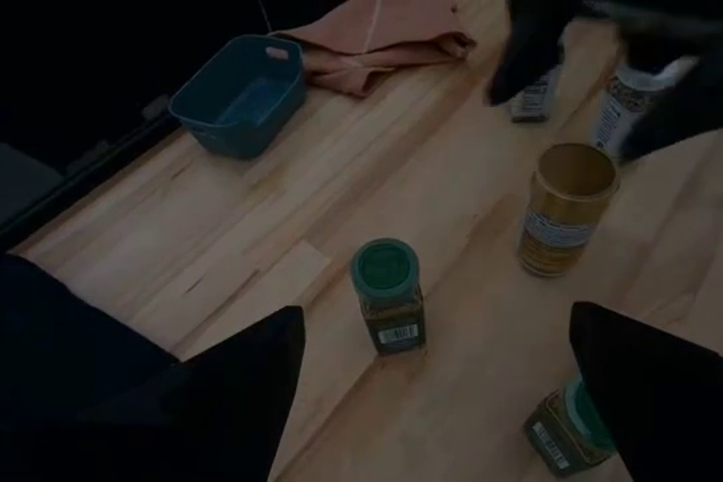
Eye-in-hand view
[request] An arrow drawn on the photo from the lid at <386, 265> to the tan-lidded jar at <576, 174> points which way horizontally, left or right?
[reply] Right
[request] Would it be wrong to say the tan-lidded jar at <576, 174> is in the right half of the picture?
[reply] No
